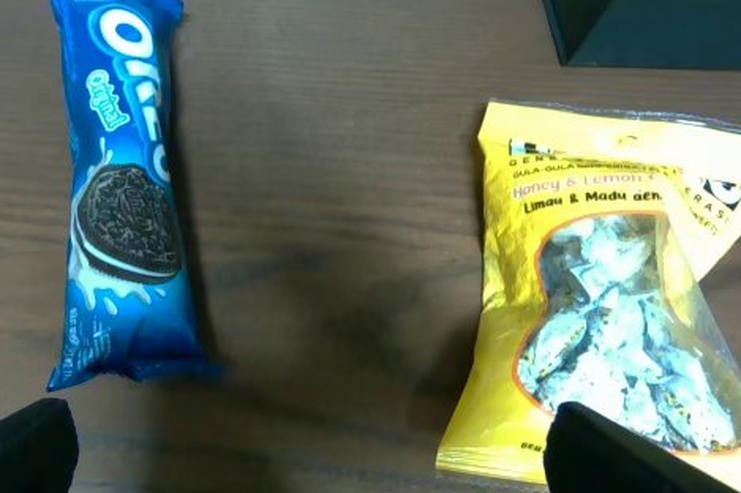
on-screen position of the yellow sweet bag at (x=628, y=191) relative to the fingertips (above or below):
above
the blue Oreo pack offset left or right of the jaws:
left by 5.5 cm
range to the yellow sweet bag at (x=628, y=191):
17.9 cm
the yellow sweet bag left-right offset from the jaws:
right by 11.4 cm
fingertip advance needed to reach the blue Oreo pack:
6.6 cm
